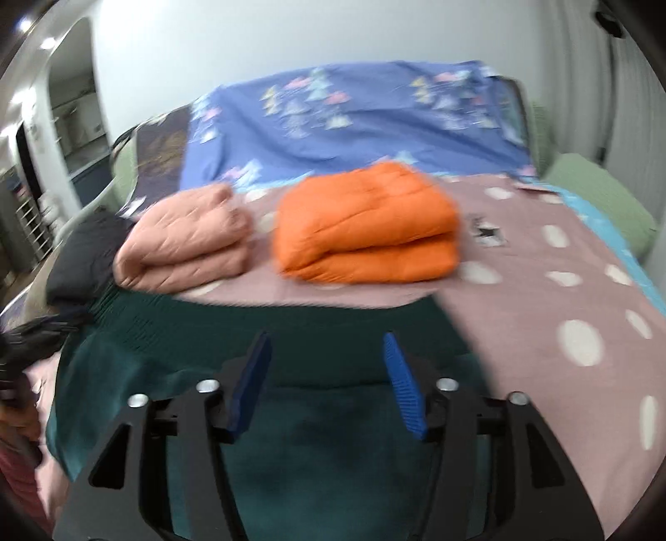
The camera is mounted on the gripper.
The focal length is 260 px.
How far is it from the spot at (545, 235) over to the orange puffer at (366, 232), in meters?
0.447 metres

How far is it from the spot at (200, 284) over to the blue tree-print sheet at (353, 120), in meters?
0.792 metres

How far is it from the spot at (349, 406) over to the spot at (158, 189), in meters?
1.284 metres

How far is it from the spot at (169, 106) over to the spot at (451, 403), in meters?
1.572 metres

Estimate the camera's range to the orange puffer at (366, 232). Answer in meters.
0.283 metres

